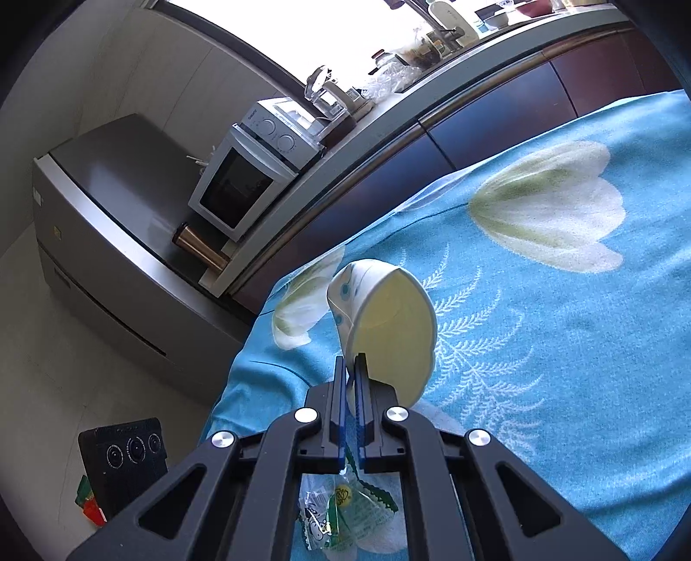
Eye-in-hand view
Tell me the distance from the viewpoint to the spot at pixel (487,160). Give it in centimetres. Round it.
20 cm

Camera-to-spot at pixel (486,184) range (centimetres)? Round it.
19 cm

For the spot at pixel (421,353) and the spot at pixel (500,127), which is farther from the camera?
the spot at pixel (500,127)

Where along the depth axis is the spot at pixel (482,133), counting from the camera (centimetres)? Round it.
39 cm

What's the depth of the spot at pixel (376,246) in this frame (centimetres)? Round it.
28 cm

